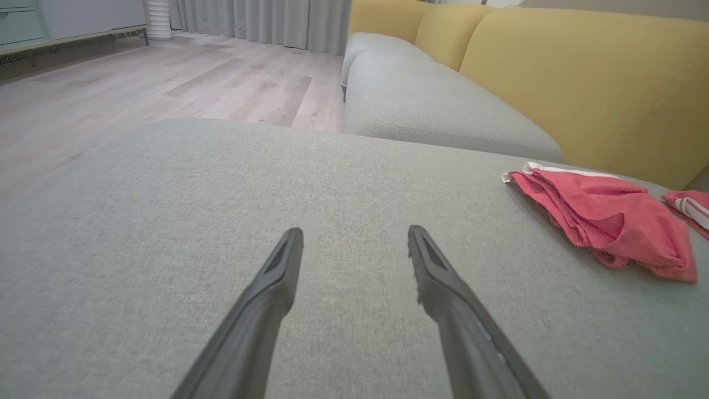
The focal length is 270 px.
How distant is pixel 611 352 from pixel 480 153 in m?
0.328

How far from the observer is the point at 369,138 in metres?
0.439

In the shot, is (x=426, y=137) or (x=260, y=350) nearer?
(x=260, y=350)

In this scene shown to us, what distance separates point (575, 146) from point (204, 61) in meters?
2.512

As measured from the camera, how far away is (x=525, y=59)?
38.44 inches

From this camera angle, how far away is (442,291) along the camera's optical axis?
7.6 centimetres

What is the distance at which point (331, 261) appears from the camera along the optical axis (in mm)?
217

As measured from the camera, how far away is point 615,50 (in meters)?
0.639

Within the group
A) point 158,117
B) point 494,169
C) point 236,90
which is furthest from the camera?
point 236,90

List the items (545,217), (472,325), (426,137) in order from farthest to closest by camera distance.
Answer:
(426,137) → (545,217) → (472,325)

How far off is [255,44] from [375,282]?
371.6 cm

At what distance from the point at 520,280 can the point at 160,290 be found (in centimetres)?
27.7

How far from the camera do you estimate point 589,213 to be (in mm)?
259

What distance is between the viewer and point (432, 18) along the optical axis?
2063 millimetres

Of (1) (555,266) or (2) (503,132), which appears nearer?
(1) (555,266)

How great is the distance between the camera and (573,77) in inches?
29.72

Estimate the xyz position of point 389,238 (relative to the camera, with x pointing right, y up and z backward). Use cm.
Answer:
(3.1, -2.3, -24.4)

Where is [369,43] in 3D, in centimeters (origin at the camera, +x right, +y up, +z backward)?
(10.4, 112.4, -178.4)

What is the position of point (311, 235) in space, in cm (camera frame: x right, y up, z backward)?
(-3.7, -2.1, -23.4)

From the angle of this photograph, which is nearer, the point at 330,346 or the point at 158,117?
the point at 330,346

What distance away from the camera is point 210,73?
1.888m

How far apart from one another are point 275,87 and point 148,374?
2.007 m

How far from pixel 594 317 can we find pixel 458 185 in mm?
182
